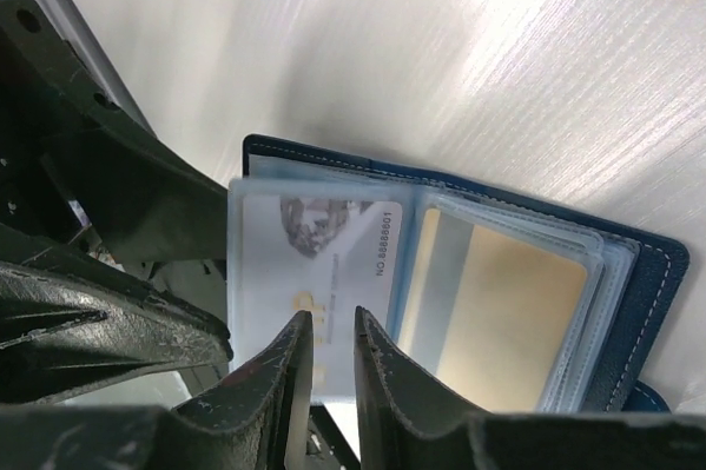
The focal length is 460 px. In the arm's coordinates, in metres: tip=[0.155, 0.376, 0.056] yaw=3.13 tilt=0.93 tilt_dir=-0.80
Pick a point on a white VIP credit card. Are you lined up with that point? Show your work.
White VIP credit card: pixel (315, 244)
Spot straight below the gripper: (392, 296)
Offset right in the picture ≈ -0.016 m
Offset up in the picture ≈ 0.021 m
Picture right, in the arm's axes = (cos(yaw), sin(yaw)) = (cos(3.13), sin(3.13)) = (-1.000, 0.012)
Picture up, in the arm's axes = (-sin(yaw), cos(yaw)) = (-0.012, -1.000)
Move = offset right × picture right + offset up × picture up = -0.016 × (-1.000, 0.012) + 0.021 × (-0.012, -1.000) = (0.016, -0.021) m
Goal = tip + move = (0.155, 0.376) + (0.016, -0.021) = (0.171, 0.355) m
Length of the move = √(0.016² + (-0.021)²) = 0.026 m
Lined up (within 0.02 m)? 0.026 ≥ 0.02, so no
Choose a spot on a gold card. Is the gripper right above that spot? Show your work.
Gold card: pixel (493, 299)
Spot straight below the gripper: (392, 296)
Offset right in the picture ≈ 0.036 m
Offset up in the picture ≈ 0.007 m
Picture right, in the arm's axes = (cos(yaw), sin(yaw)) = (cos(3.13), sin(3.13)) = (-1.000, 0.012)
Picture up, in the arm's axes = (-sin(yaw), cos(yaw)) = (-0.012, -1.000)
Move = offset right × picture right + offset up × picture up = 0.036 × (-1.000, 0.012) + 0.007 × (-0.012, -1.000) = (-0.036, -0.007) m
Goal = tip + move = (0.155, 0.376) + (-0.036, -0.007) = (0.119, 0.369) m
Length of the move = √((-0.036)² + (-0.007)²) = 0.037 m
Lined up (within 0.02 m)? 0.037 ≥ 0.02, so no
